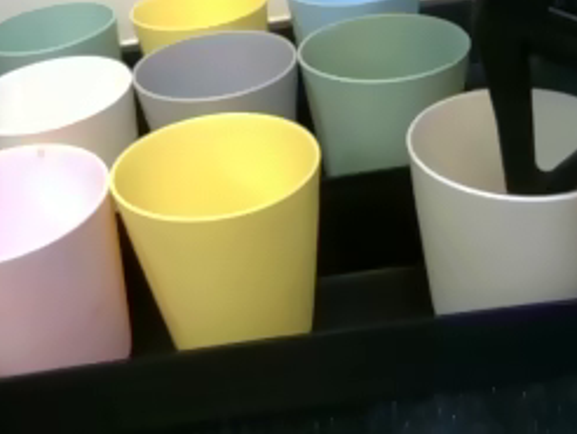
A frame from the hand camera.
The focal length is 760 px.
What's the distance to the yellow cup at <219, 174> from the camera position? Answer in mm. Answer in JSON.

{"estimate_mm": 315}

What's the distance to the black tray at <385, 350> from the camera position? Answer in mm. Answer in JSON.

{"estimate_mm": 280}

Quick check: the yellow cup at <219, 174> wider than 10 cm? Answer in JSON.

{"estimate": false}

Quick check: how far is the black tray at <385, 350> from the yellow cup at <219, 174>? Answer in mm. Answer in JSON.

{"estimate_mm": 97}

